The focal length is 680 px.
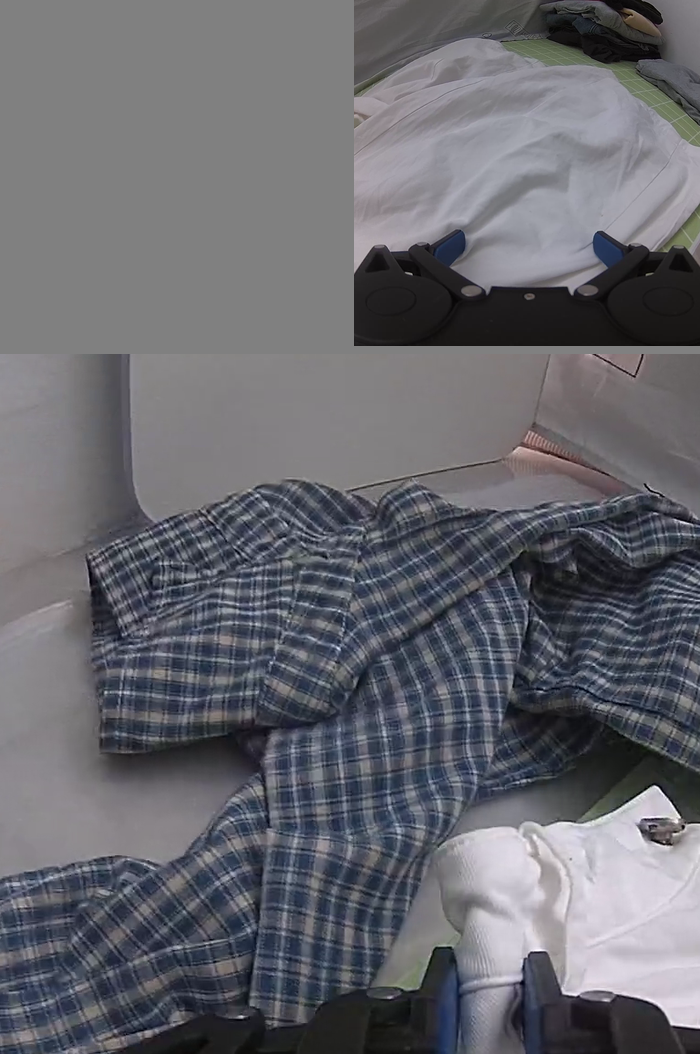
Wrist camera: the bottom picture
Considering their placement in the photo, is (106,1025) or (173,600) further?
(173,600)

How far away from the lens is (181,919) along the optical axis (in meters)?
0.198

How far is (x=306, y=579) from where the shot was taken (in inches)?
11.64

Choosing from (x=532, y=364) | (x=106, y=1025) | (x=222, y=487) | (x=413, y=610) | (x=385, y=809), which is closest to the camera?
(x=106, y=1025)

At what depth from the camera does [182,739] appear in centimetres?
26.6

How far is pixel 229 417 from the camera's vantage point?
40.3cm

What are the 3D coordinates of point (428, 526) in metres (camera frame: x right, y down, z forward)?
(0.033, -0.080, 0.300)

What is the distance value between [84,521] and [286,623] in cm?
20.8

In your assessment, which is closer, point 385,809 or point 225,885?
point 225,885

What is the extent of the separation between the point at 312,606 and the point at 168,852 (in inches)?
4.54

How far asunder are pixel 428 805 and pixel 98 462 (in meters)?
0.307

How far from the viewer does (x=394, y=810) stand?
0.782 ft

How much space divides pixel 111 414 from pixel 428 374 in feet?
0.790

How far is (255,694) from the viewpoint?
0.872 feet

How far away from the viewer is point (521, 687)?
295 millimetres

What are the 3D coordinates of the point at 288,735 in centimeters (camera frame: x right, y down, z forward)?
(-2.4, 1.1, 26.5)

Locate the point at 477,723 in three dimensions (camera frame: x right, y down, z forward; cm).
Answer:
(4.8, 0.7, 25.8)

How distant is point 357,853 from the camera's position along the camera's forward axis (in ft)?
0.691

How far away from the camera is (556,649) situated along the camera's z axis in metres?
0.304

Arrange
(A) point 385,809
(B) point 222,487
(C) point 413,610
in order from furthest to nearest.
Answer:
(B) point 222,487
(C) point 413,610
(A) point 385,809

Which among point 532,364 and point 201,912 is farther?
point 532,364

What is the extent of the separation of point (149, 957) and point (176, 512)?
30.5cm

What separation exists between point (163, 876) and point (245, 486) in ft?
1.028
